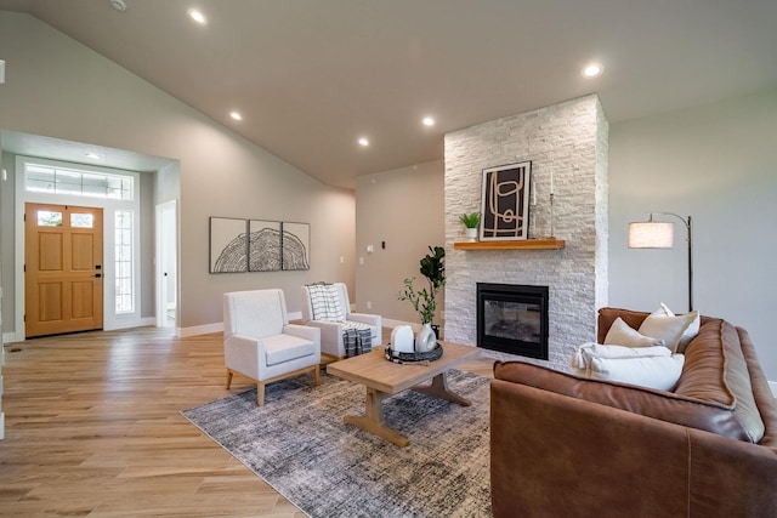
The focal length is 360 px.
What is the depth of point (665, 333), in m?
2.176
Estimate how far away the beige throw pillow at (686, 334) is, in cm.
210.0
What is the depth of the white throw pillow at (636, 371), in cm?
142.4
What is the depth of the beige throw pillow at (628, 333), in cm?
217.8
